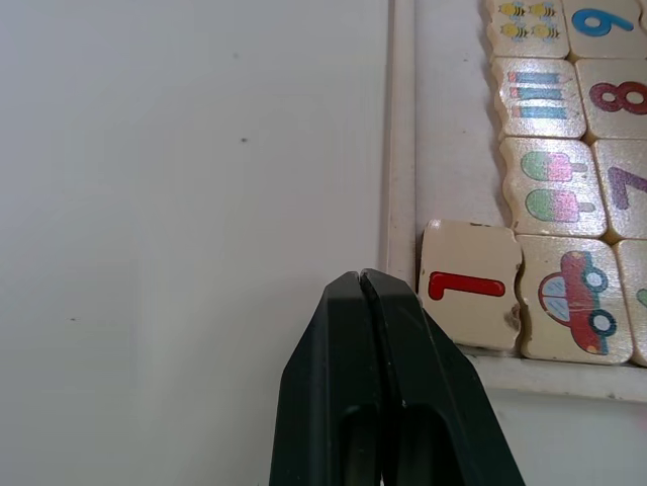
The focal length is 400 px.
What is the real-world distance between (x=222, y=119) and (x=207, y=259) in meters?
0.055

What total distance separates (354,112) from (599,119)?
0.083 metres

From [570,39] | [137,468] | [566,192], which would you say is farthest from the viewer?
[570,39]

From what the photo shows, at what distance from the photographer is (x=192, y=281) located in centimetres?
12.0

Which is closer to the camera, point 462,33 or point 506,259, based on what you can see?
point 506,259

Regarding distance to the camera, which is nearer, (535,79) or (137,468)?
(137,468)

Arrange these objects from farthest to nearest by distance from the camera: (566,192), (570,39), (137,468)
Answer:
(570,39) > (566,192) > (137,468)

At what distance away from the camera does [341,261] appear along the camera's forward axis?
0.395 feet

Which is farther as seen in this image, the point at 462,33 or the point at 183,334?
the point at 462,33

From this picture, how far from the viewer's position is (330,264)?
0.120 metres

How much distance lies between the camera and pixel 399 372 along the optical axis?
63mm

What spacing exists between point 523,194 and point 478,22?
0.080 metres

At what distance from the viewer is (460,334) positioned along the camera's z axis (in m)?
0.108

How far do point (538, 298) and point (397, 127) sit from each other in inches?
2.78

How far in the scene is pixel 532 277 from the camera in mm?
113

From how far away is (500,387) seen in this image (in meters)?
0.104

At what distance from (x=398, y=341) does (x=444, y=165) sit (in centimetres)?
8.0

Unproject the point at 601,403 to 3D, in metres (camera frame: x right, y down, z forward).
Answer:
(0.071, 0.041, 0.102)

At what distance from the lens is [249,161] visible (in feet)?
0.449

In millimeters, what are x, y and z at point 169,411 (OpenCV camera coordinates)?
(-41, 45, 105)

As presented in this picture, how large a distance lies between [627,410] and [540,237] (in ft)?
0.162

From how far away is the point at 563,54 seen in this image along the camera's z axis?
14.6cm

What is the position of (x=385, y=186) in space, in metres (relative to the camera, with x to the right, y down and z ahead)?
(0.020, -0.018, 0.129)
